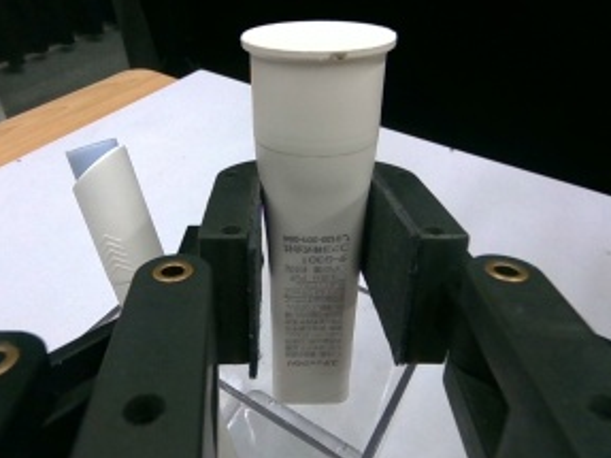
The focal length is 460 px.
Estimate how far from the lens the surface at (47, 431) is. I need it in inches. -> 2.4 inches
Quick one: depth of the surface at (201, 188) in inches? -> 12.0 inches
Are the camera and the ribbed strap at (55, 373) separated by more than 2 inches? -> no ribbed strap visible
